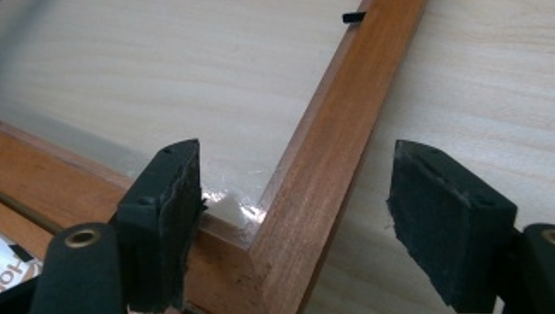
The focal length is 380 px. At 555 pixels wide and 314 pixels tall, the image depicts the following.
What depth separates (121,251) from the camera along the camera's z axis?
66 mm

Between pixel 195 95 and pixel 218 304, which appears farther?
pixel 195 95

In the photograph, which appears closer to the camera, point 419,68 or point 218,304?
point 218,304

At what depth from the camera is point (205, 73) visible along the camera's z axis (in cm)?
18.3

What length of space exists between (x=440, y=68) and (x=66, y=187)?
14.5cm

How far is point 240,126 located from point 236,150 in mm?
12

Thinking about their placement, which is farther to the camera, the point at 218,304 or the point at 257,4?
the point at 257,4

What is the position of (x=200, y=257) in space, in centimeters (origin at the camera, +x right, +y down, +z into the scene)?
(-1.7, 2.2, 8.1)

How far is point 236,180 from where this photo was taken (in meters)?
0.157

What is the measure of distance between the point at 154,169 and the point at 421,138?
0.103 meters

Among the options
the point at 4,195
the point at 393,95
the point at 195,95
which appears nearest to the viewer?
the point at 4,195

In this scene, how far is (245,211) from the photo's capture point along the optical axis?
0.151 meters

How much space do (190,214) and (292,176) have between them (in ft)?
0.105

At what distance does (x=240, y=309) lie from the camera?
8.9 centimetres

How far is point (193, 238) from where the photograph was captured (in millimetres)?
84

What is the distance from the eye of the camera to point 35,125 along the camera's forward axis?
202mm

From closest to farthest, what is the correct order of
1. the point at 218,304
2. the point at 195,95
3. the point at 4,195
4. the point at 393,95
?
the point at 218,304
the point at 4,195
the point at 393,95
the point at 195,95

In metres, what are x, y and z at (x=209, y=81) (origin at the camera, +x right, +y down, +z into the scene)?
(-0.033, -0.037, 0.180)

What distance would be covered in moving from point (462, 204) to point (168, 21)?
18.5 cm

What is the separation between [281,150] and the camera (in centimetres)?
15.7

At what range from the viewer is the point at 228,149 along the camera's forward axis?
0.164m

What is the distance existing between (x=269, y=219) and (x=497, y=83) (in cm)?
10.6

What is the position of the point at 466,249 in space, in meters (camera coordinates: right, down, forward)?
(0.035, 0.017, 0.072)
